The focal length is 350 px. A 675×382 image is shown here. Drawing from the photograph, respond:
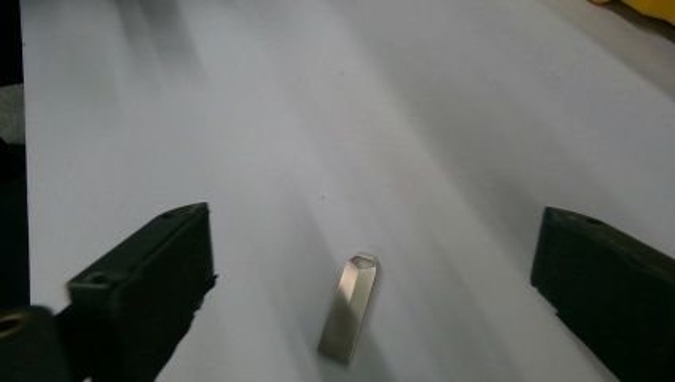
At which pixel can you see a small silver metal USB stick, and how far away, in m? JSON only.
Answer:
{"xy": [347, 311], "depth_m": 0.126}

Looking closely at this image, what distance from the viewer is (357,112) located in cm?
17.2

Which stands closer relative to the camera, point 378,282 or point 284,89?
point 378,282

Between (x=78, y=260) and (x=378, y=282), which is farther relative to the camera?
(x=78, y=260)

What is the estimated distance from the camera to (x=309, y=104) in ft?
0.586

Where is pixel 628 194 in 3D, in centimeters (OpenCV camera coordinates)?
(11.5, 0.2, 13.6)

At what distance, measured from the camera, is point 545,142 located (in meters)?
0.151

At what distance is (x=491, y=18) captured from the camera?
0.626 feet

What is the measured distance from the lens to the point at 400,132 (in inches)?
6.41

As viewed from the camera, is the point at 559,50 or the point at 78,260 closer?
the point at 78,260

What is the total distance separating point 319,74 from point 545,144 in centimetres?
11.6

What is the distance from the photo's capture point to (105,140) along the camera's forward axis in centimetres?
18.6

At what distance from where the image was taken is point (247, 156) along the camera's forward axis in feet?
0.552

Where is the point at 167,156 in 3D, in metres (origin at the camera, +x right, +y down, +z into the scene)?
(-0.086, -0.017, 0.175)

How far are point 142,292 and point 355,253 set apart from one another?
0.087 meters

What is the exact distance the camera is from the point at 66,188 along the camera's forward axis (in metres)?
0.174

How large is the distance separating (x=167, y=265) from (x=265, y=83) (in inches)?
5.63

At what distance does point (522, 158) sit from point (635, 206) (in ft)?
0.144
